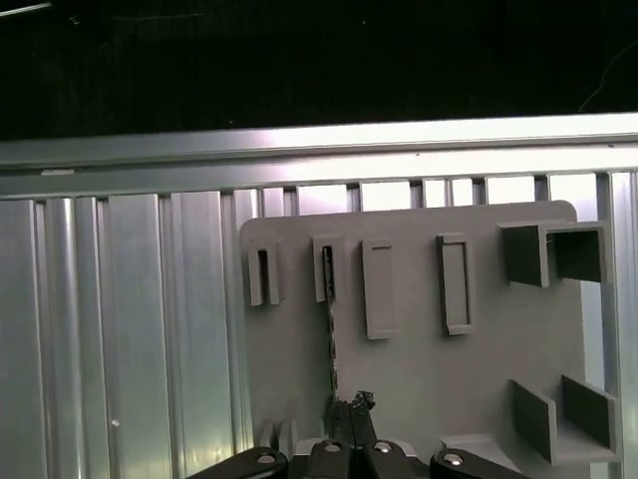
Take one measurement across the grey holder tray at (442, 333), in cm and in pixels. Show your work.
Actual size ≈ 20.8 cm
Edge pixels: (248, 358), (582, 338)
Apparent size = √((582 - 248)² + (358 - 338)²) = 335 px
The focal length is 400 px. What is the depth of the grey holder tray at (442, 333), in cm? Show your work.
Depth = focal length × actual size / apparent size = 400 × 20.8 / 335 = 24.8 cm
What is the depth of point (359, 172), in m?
0.247
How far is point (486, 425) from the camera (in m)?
0.244
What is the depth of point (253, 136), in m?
0.245
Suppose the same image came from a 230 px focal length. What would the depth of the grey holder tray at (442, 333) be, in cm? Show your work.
Depth = focal length × actual size / apparent size = 230 × 20.8 / 335 = 14.3 cm
